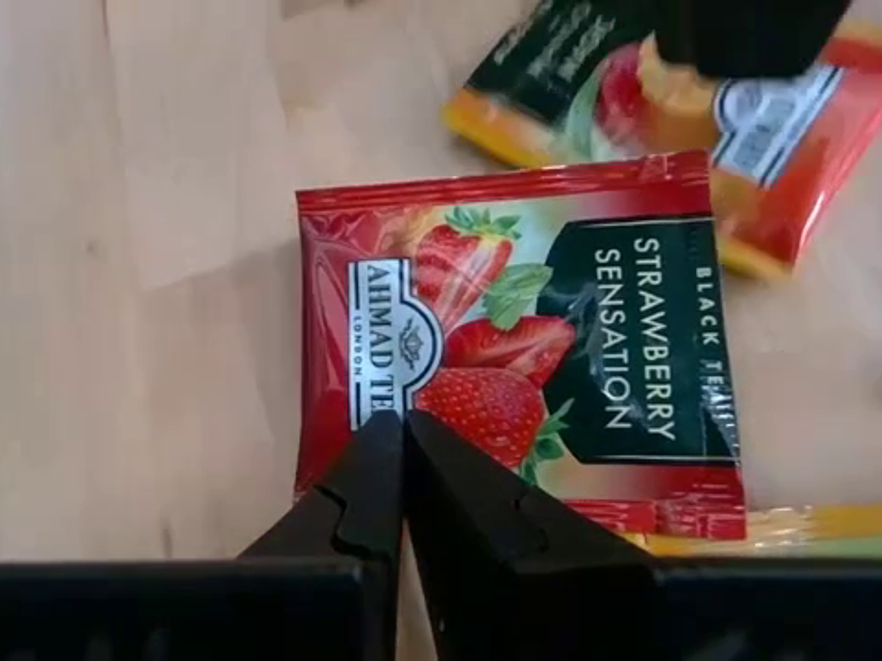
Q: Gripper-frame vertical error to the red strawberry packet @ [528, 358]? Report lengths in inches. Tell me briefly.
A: That's 0.7 inches up, gripper frame.
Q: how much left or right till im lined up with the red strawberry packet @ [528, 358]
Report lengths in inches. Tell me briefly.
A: My estimate is 0.7 inches to the right.
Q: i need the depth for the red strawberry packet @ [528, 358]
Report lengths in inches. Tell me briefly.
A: About 3.8 inches.
